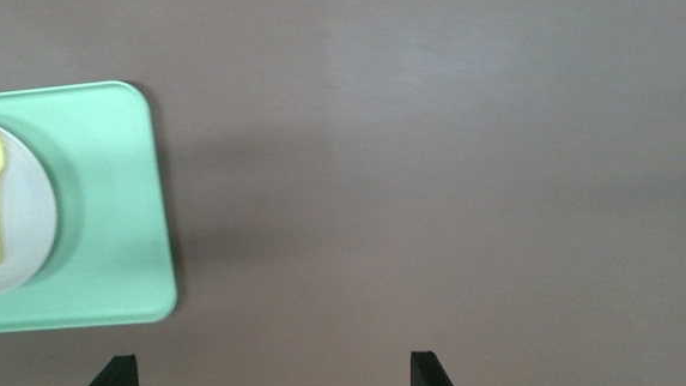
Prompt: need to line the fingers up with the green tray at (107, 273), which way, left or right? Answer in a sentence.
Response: Compared with the jaws, the green tray at (107, 273) is off to the left.

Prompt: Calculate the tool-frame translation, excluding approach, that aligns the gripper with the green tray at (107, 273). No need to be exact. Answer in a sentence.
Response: The in-plane displacement from the gripper axis to the green tray at (107, 273) amounts to 21cm to the left and 7cm down.

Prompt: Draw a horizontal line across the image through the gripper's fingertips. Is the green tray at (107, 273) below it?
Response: No.

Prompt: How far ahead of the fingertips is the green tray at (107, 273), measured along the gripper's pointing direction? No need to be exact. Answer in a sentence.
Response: To be level with the green tray at (107, 273), the gripper must still advance 35cm.

